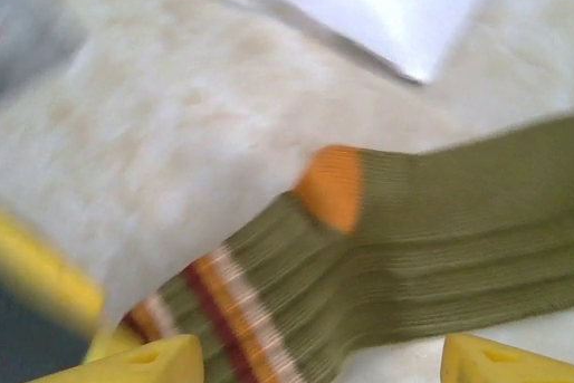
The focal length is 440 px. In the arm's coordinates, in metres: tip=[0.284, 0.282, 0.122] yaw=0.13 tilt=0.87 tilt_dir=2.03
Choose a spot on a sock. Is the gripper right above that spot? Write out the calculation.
Sock: pixel (546, 217)
Where the gripper would land: (412, 356)
Offset right in the picture ≈ 0.063 m
Offset up in the picture ≈ 0.055 m
Picture right, in the arm's axes = (cos(yaw), sin(yaw)) = (cos(0.13), sin(0.13)) = (0.992, 0.130)
Picture up, in the arm's axes = (-sin(yaw), cos(yaw)) = (-0.130, 0.992)
Move = offset right * picture right + offset up * picture up = 0.063 * (0.992, 0.130) + 0.055 * (-0.130, 0.992) = (0.055, 0.063) m
Target = tip + move = (0.284, 0.282) + (0.055, 0.063) = (0.339, 0.345) m
Length of the move = sqrt(0.055^2 + 0.063^2) = 0.084 m
Lined up (within 0.02 m)? 0.084 >= 0.02, so no
